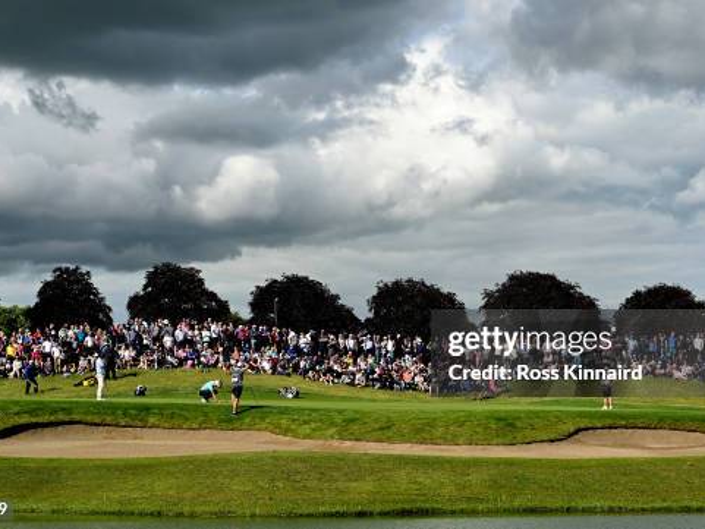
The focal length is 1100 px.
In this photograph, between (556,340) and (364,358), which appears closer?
(556,340)

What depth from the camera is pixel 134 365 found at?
7541 centimetres

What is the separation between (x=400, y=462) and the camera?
40.2 m

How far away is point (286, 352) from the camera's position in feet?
253

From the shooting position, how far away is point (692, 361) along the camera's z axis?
64.2m

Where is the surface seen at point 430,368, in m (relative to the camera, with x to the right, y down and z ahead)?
(5.09, 6.82, 71.95)

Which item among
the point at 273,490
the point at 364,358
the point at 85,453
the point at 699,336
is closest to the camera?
the point at 273,490

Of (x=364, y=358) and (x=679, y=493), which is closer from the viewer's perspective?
(x=679, y=493)

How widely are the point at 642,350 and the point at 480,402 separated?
10128mm

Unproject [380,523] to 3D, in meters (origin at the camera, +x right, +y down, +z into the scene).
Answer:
(0.79, 7.35, 31.11)

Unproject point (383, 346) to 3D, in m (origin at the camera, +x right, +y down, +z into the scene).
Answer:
(2.18, 5.83, 77.88)

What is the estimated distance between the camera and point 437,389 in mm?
68636

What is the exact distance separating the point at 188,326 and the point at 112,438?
30565 mm

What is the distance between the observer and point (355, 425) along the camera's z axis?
157 ft

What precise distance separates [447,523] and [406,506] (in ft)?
10.9

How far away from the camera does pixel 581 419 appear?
49.5 meters

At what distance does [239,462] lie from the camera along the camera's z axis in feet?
130

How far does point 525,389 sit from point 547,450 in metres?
20.5

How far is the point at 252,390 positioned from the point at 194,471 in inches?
1183

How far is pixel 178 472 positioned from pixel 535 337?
31898 millimetres

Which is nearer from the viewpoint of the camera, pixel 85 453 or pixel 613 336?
pixel 85 453

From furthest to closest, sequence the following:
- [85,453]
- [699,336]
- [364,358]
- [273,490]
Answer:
[364,358]
[699,336]
[85,453]
[273,490]

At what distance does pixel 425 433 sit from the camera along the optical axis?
46756 mm
